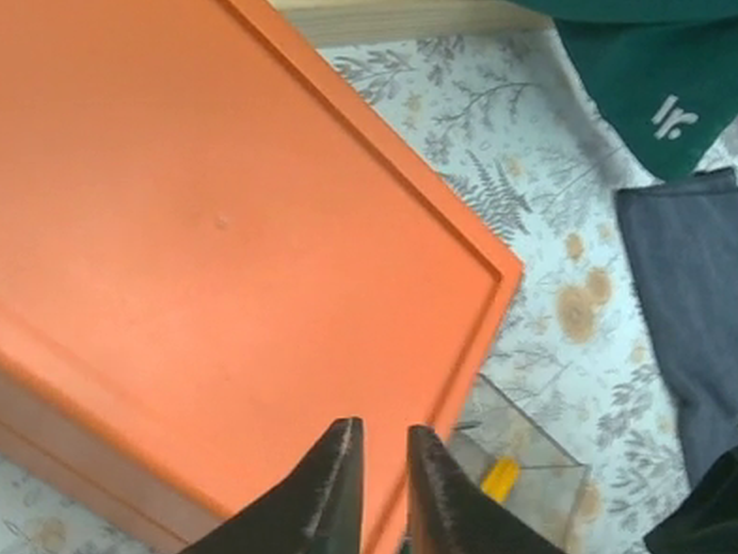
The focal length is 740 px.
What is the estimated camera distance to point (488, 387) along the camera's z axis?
0.494 meters

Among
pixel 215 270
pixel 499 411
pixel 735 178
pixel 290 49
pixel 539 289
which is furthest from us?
pixel 735 178

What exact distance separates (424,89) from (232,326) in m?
0.334

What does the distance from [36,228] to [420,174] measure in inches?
5.75

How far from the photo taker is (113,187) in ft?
0.756

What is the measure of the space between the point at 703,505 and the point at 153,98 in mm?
364

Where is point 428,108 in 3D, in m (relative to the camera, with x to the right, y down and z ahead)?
(0.042, -0.116, 0.527)

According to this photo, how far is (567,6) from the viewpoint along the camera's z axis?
484mm

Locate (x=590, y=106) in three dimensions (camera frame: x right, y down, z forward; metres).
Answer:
(0.189, -0.144, 0.639)

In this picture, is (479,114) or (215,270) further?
(479,114)

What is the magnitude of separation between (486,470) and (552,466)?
0.063 meters

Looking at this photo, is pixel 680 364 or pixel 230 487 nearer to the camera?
pixel 230 487

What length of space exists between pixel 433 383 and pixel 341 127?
0.104 meters

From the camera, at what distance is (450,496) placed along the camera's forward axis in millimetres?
99

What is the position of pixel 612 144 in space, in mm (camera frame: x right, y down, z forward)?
(211, -114, 645)

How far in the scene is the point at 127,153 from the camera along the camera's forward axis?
9.29 inches

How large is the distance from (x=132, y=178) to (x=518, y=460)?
347 mm

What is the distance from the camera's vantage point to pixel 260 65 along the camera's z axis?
273 mm

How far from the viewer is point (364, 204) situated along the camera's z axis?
28.5 cm

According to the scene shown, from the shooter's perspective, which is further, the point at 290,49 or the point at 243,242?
the point at 290,49

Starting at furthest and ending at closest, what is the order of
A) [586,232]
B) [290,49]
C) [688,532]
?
[586,232] > [688,532] > [290,49]

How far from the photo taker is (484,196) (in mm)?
538

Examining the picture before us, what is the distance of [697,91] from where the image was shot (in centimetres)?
53.2
